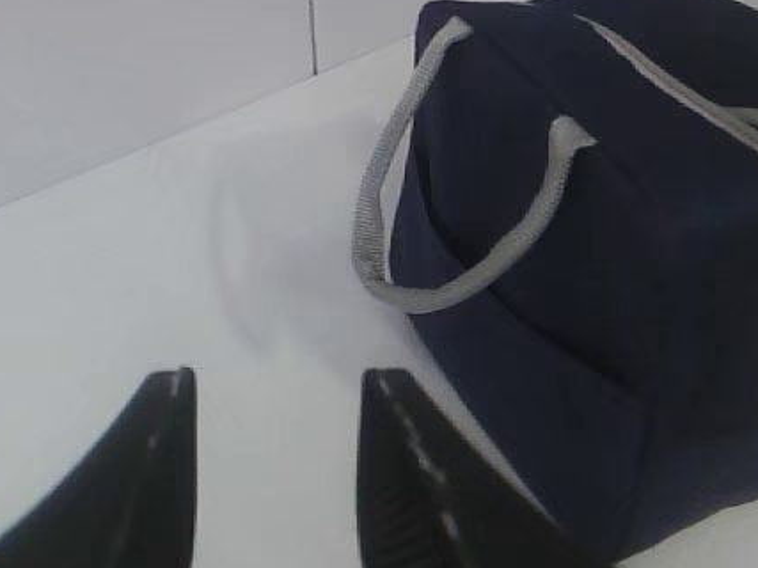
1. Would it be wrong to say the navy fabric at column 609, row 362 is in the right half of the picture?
No.
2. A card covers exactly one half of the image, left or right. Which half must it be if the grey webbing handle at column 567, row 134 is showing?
Left.
